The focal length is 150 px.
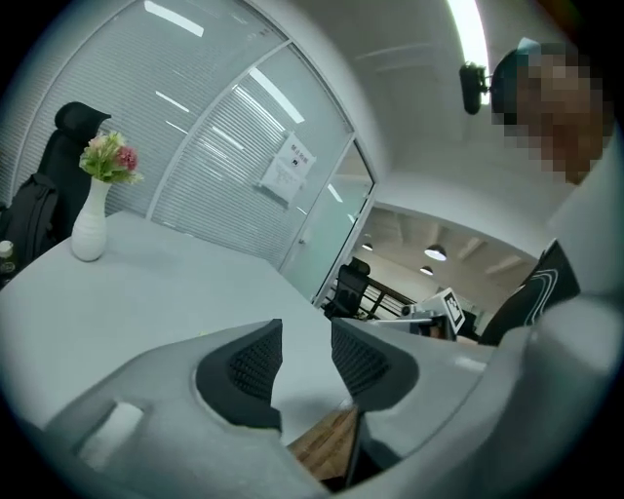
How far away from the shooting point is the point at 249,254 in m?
1.061

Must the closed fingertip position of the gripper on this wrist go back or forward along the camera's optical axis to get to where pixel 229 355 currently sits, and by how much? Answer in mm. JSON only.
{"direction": "back", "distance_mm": 56}

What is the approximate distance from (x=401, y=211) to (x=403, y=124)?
168.8 cm

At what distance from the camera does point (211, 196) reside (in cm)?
79.4

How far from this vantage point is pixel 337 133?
1.271 metres

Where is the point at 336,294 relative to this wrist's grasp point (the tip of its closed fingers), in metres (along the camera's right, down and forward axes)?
(0.300, 0.527, 1.647)

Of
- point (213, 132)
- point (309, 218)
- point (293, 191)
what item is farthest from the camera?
point (309, 218)

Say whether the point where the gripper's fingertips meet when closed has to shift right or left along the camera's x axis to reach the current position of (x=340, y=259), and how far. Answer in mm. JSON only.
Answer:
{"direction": "right", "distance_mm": 418}

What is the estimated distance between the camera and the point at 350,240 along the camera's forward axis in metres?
2.153

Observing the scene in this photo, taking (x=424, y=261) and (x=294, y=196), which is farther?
(x=424, y=261)

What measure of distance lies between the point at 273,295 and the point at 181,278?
0.386 m

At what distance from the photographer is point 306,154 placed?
1130 millimetres

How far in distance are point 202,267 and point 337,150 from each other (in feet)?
5.110

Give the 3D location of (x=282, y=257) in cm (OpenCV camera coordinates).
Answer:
(-28.2, 9.3, 138.1)

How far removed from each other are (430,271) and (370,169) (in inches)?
213.65

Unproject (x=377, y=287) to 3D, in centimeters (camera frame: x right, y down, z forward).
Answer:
(94.1, 57.3, 196.0)

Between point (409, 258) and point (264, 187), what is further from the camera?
point (409, 258)

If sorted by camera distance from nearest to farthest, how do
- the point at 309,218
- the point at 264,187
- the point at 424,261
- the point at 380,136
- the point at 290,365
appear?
the point at 290,365 → the point at 264,187 → the point at 309,218 → the point at 380,136 → the point at 424,261

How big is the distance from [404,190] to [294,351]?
8.149 ft

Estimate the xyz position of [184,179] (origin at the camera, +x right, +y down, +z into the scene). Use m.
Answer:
(-0.737, -0.397, 0.650)

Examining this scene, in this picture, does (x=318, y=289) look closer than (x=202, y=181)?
No

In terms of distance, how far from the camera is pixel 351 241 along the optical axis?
2.156 meters

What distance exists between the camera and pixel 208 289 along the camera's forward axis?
0.429 metres

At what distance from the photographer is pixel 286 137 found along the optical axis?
38.03 inches

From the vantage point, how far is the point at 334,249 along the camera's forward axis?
6.906 ft

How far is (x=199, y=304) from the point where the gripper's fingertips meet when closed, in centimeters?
41.9

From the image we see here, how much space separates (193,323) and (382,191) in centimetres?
264.1
